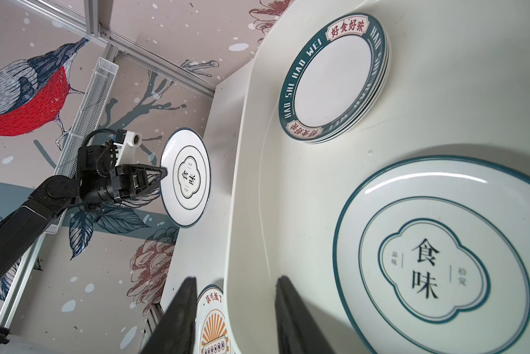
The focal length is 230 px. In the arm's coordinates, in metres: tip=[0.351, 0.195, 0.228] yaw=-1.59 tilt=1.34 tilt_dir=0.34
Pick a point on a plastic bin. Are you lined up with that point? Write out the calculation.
Plastic bin: pixel (245, 202)
Spot straight below the gripper: (445, 317)
Error right in the image: about -0.168 m
Error up in the image: about 0.150 m
Image right, in the arm's axes = (cos(yaw), sin(yaw)) = (cos(-1.59), sin(-1.59)) = (-0.019, -1.000)
Image up, in the arm's axes = (-sin(yaw), cos(yaw)) = (1.000, -0.019)
Move = error right * image right + error up * image up = -0.168 * (-0.019, -1.000) + 0.150 * (1.000, -0.019) = (0.153, 0.165) m
Goal = tip + move = (0.351, 0.195) + (0.153, 0.165) = (0.504, 0.360) m
Distance to move = sqrt(0.153^2 + 0.165^2) = 0.225 m
Lined up (within 0.02 m)? 0.225 >= 0.02, so no
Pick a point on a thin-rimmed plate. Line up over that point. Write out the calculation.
Thin-rimmed plate: pixel (186, 178)
Spot straight below the gripper: (445, 317)
Error right in the image: about -0.288 m
Error up in the image: about 0.236 m
Image right, in the arm's axes = (cos(yaw), sin(yaw)) = (cos(-1.59), sin(-1.59)) = (-0.019, -1.000)
Image up, in the arm's axes = (-sin(yaw), cos(yaw)) = (1.000, -0.019)
Move = error right * image right + error up * image up = -0.288 * (-0.019, -1.000) + 0.236 * (1.000, -0.019) = (0.241, 0.284) m
Goal = tip + move = (0.351, 0.195) + (0.241, 0.284) = (0.592, 0.479) m
Distance to move = sqrt(0.241^2 + 0.284^2) = 0.372 m
Already lined up (within 0.02 m)? 0.372 >= 0.02, so no
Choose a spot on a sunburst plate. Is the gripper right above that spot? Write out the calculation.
Sunburst plate: pixel (213, 330)
Spot straight below the gripper: (445, 317)
Error right in the image: about -0.381 m
Error up in the image: about 0.012 m (as if seen from straight overhead; perspective puts the point's pixel below the landing spot)
Image right, in the arm's axes = (cos(yaw), sin(yaw)) = (cos(-1.59), sin(-1.59)) = (-0.019, -1.000)
Image up, in the arm's axes = (-sin(yaw), cos(yaw)) = (1.000, -0.019)
Move = error right * image right + error up * image up = -0.381 * (-0.019, -1.000) + 0.012 * (1.000, -0.019) = (0.019, 0.381) m
Goal = tip + move = (0.351, 0.195) + (0.019, 0.381) = (0.370, 0.576) m
Distance to move = sqrt(0.019^2 + 0.381^2) = 0.381 m
Lined up (within 0.02 m)? 0.381 >= 0.02, so no
